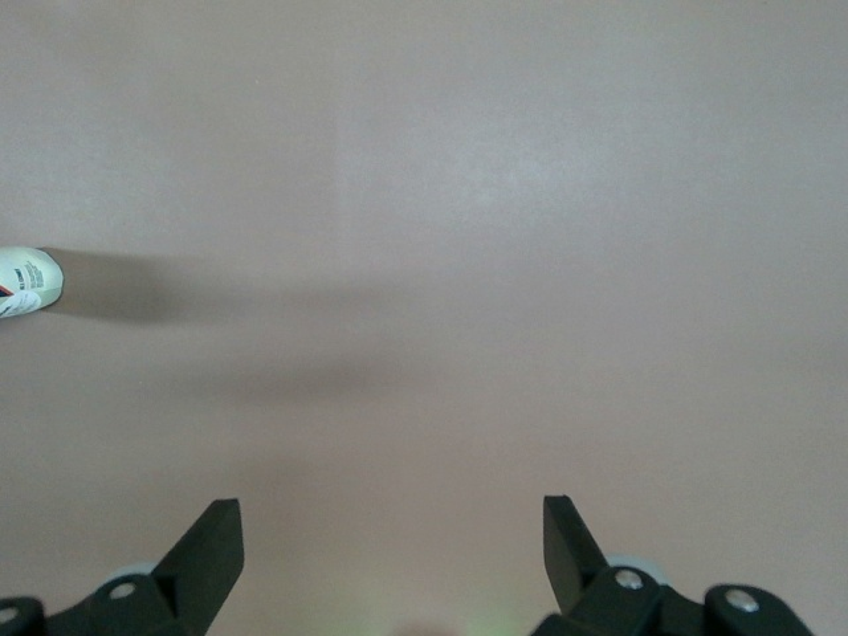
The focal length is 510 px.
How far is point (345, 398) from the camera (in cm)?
63.3
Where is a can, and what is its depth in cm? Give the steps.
Pixel: (31, 274)
Edge pixels: (31, 248), (31, 310)
Size in pixels = 310 - 248 = 62 px
Actual size ≈ 6.9 cm
Depth = focal length · actual size / size in pixels = 510 · 6.9 / 62 = 56.8 cm
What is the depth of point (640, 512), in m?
0.669
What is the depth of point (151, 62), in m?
0.557
